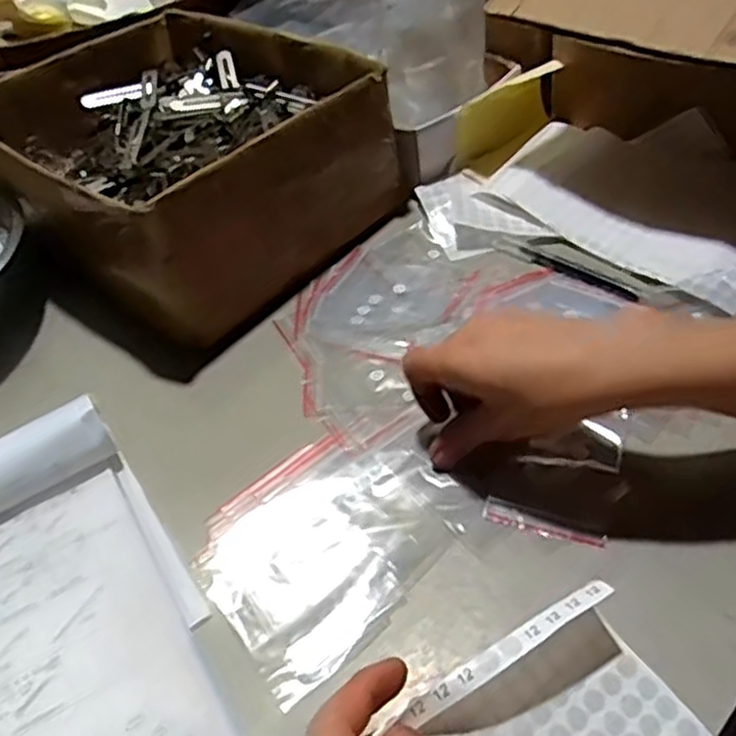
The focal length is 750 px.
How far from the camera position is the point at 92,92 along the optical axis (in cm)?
71.6

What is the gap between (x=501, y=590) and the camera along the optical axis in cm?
40.1

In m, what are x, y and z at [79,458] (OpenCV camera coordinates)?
(-0.174, 0.054, 0.467)

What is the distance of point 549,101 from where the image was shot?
0.71m

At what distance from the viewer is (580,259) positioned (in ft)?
1.86

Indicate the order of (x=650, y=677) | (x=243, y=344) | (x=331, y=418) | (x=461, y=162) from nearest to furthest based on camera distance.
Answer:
(x=650, y=677) < (x=331, y=418) < (x=243, y=344) < (x=461, y=162)

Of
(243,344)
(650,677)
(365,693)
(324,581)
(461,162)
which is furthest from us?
(461,162)

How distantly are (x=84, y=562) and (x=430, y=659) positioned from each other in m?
0.20

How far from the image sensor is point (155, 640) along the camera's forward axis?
0.38 meters

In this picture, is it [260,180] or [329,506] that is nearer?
[329,506]

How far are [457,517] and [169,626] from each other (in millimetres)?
162

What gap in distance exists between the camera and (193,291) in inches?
20.76

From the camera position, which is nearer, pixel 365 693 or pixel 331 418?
pixel 365 693

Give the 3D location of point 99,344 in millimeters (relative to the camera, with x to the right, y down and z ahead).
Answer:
(-204, -19, 582)

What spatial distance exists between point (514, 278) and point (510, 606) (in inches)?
10.40

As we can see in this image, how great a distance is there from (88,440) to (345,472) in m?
0.16

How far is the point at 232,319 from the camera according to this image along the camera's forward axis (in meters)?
0.56

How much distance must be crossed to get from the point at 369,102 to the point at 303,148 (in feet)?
0.25

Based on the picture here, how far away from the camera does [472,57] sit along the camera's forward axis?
64.2cm

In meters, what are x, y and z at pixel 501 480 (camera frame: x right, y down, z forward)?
(0.087, 0.073, 0.487)

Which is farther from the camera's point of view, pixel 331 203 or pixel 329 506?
pixel 331 203

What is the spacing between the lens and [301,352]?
1.800 ft

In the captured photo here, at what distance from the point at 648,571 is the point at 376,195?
0.39m
